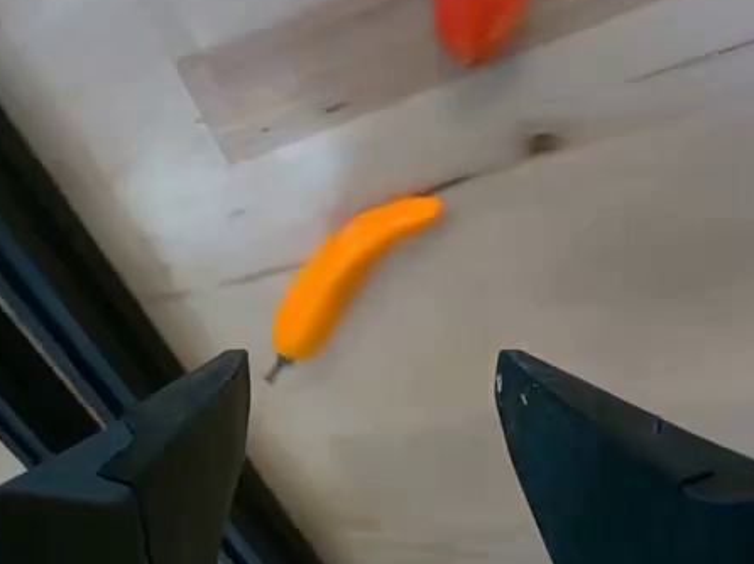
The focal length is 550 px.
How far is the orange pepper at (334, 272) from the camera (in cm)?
13.8
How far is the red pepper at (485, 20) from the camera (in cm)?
10.0
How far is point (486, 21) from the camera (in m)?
0.093
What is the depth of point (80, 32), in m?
0.123
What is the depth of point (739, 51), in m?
0.091
